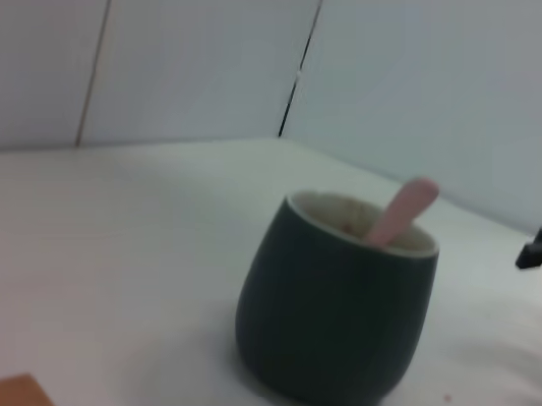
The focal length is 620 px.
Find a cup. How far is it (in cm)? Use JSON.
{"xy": [333, 307], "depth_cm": 27.7}
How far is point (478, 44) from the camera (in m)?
0.804
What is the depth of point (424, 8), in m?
0.825
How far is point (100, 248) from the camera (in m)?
0.395
